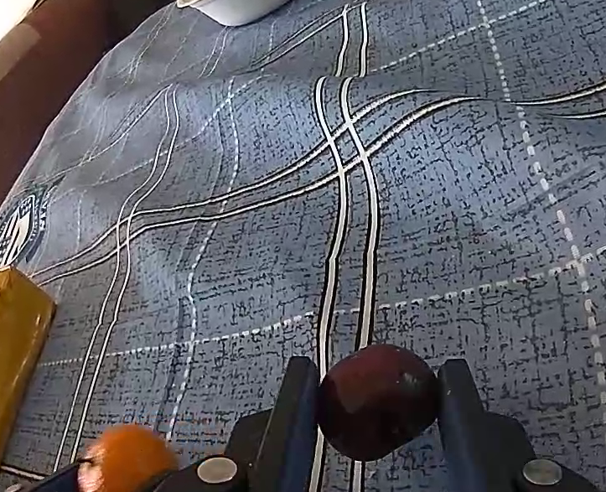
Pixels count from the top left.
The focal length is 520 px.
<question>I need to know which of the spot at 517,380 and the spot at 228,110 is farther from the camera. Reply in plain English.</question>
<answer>Probably the spot at 228,110.</answer>
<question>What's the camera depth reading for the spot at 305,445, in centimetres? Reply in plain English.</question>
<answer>9 centimeters from the camera.</answer>
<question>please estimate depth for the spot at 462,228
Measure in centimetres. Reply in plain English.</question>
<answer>It's 17 centimeters away.</answer>
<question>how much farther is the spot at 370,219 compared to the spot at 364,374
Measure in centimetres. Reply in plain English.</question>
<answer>by 9 centimeters</answer>
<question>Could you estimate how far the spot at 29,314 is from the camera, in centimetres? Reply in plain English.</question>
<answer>The camera is 29 centimeters from the spot at 29,314.</answer>
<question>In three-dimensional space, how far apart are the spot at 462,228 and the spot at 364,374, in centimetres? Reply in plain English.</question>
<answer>Around 8 centimeters.</answer>
